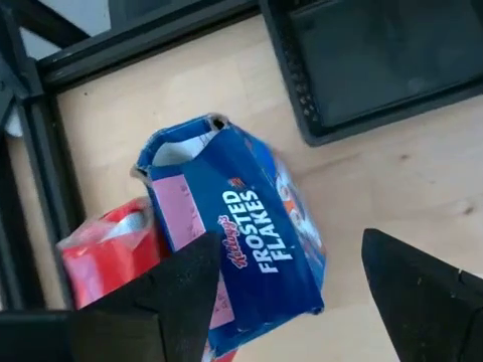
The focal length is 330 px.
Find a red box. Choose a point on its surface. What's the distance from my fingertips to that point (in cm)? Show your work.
Where the fingertips would meet: pixel (289, 241), depth ≈ 11.0 cm
Red box: pixel (101, 251), depth ≈ 11.2 cm
Ahead = object depth - fingertip depth = 11.2 - 11.0 = 0.2 cm
Right of the fingertips ≈ -6.5 cm
Down from the fingertips ≈ 0.4 cm
Total distance = √(ahead² + right² + down²) = √(0.2² + (-6.5)² + 0.4²) = 6.5 cm
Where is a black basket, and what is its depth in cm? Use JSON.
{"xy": [407, 50], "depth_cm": 20.2}
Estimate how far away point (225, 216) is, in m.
0.11
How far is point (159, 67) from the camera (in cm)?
23.7
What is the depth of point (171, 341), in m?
0.07
